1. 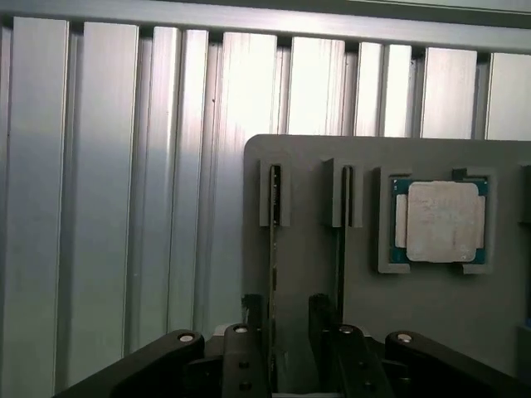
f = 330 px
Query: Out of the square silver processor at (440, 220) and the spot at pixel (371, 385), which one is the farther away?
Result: the square silver processor at (440, 220)
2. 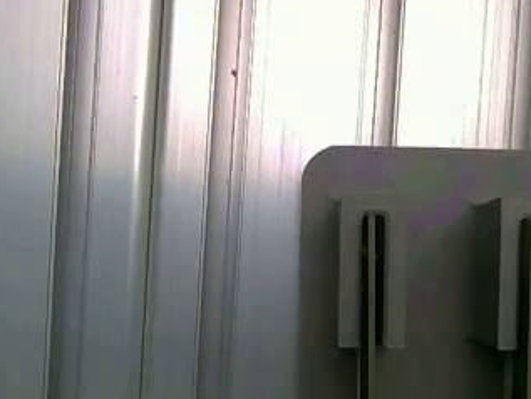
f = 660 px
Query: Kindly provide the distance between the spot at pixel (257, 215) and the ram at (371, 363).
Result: 54 mm
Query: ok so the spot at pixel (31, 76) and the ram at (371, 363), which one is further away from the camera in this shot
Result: the spot at pixel (31, 76)
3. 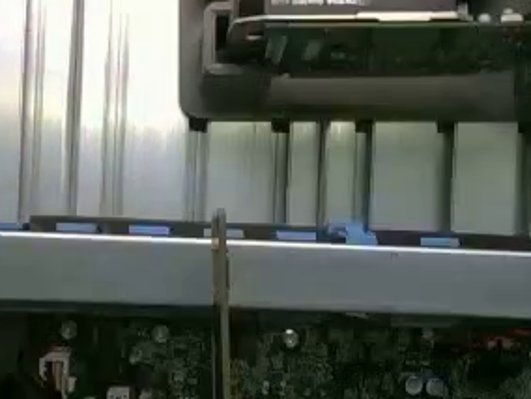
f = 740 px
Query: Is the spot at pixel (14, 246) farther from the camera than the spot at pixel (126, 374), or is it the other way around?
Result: the spot at pixel (126, 374)
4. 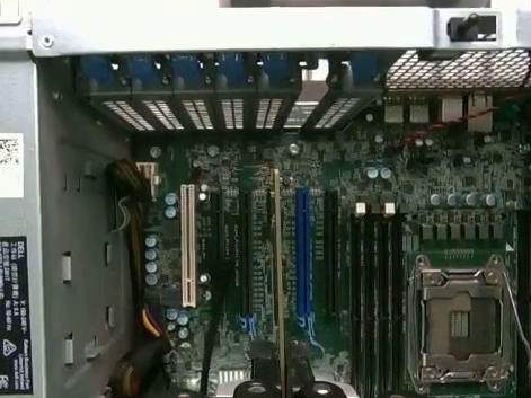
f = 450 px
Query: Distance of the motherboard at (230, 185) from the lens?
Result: 325 mm
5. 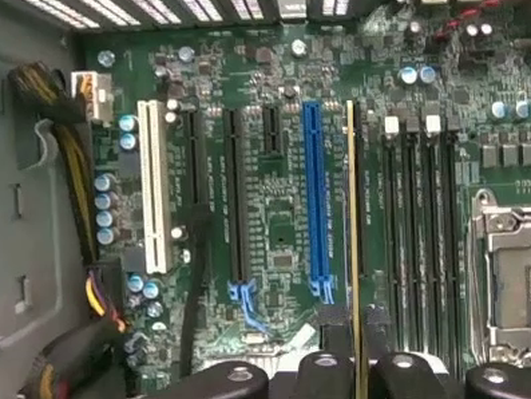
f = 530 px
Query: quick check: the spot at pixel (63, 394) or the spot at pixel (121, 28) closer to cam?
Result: the spot at pixel (63, 394)
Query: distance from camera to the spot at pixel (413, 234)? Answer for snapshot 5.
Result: 271 mm
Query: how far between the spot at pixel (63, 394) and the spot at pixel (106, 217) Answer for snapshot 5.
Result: 87 mm
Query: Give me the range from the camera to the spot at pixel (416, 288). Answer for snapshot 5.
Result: 273 mm
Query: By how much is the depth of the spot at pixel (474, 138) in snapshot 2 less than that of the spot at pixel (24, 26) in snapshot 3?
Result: 170 mm
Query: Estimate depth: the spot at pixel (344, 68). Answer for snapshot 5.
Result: 269 mm
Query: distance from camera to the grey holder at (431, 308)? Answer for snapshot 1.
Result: 187 mm
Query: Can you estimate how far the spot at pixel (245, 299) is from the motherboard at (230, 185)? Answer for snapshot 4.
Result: 83 mm
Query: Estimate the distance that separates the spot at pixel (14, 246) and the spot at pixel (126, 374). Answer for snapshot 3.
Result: 161 mm
